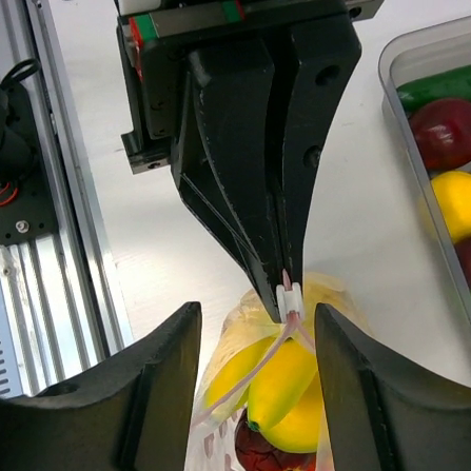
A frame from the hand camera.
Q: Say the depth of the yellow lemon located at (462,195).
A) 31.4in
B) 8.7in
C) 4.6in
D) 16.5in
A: D)
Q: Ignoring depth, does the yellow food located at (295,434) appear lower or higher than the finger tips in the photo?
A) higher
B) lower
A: B)
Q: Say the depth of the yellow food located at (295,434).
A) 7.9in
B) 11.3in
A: B)
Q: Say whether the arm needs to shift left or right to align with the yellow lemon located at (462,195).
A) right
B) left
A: A)
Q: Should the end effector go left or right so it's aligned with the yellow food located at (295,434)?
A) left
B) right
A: B)
